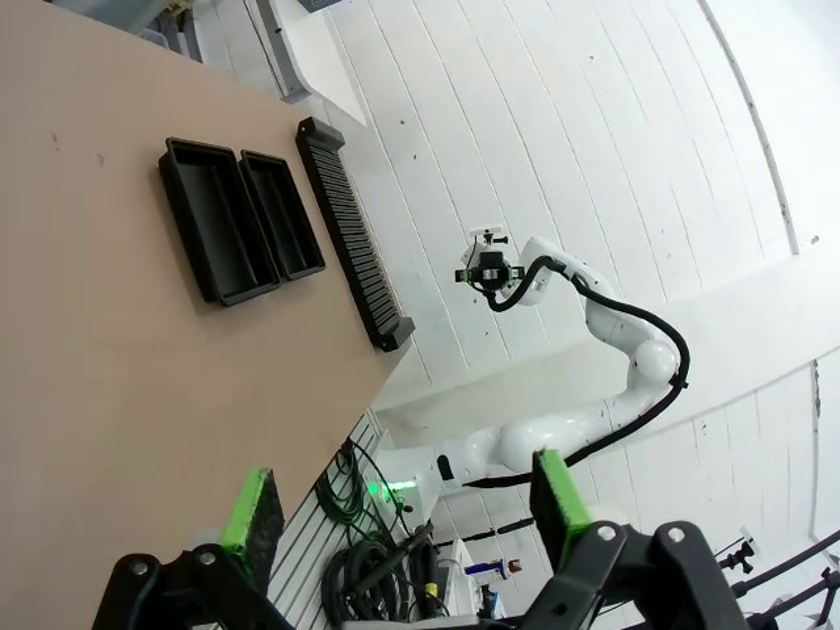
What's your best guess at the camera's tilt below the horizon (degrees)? 12
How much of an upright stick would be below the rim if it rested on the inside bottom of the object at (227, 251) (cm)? 2.5
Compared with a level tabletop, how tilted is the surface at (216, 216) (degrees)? 0
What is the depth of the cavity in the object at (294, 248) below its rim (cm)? 2.6
